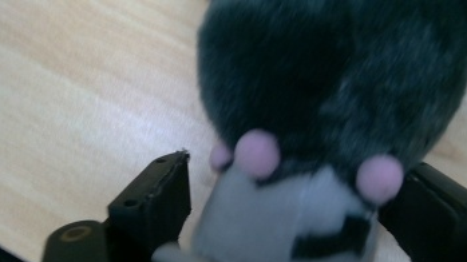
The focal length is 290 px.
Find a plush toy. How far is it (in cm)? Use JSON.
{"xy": [335, 76], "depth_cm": 5.1}
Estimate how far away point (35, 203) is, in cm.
13.6
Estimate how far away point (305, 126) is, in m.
0.05
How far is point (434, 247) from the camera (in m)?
0.07
